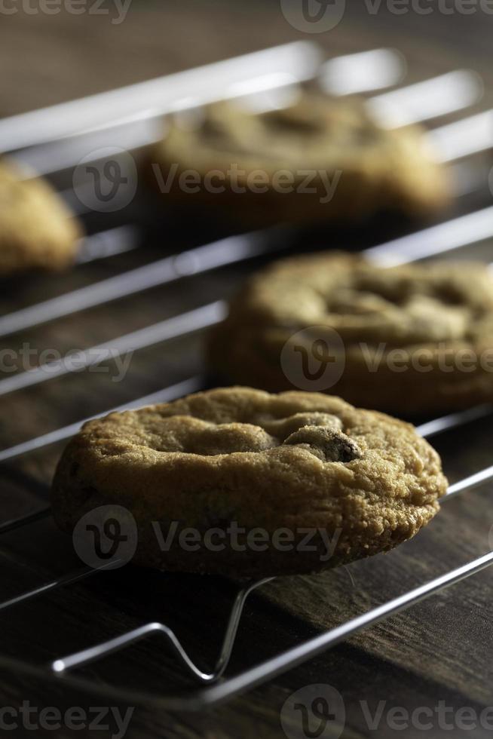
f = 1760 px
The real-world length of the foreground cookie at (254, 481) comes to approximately 64 millimetres.
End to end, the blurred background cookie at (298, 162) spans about 75 millimetres.
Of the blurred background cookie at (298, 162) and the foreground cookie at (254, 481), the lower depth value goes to the foreground cookie.
